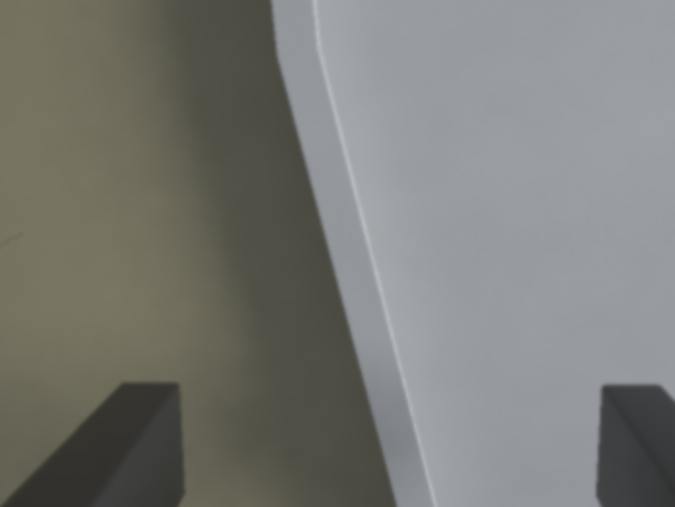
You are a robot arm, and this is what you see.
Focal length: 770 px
Question: Estimate the distance that separates the spot at pixel (x=316, y=126) and the spot at pixel (x=424, y=417). Use m. Round it.
Answer: 0.06

Question: how far is it the spot at pixel (x=352, y=256) to the spot at pixel (x=544, y=57)
Use m. Round it.
Answer: 0.05

Question: what is distance of the spot at pixel (x=559, y=22) to the camera
Use m. Round it.
Answer: 0.14

Question: Calculate the distance from the spot at pixel (x=192, y=478) to the spot at pixel (x=559, y=22). Use m. Round it.
Answer: 0.12

Question: Next: the spot at pixel (x=192, y=478) or the spot at pixel (x=544, y=57), which is closer to the camera?
Answer: spot at pixel (x=544, y=57)

